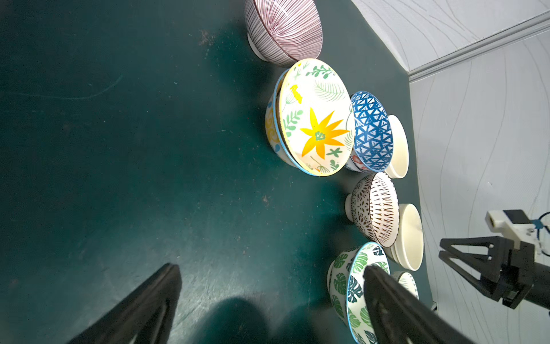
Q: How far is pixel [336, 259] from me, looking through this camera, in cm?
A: roughly 27.9 cm
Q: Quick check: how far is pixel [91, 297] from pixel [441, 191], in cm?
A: roughly 79.3 cm
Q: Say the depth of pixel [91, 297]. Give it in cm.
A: roughly 13.1 cm
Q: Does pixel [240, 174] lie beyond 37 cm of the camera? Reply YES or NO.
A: NO
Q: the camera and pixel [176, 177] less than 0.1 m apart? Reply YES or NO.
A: NO
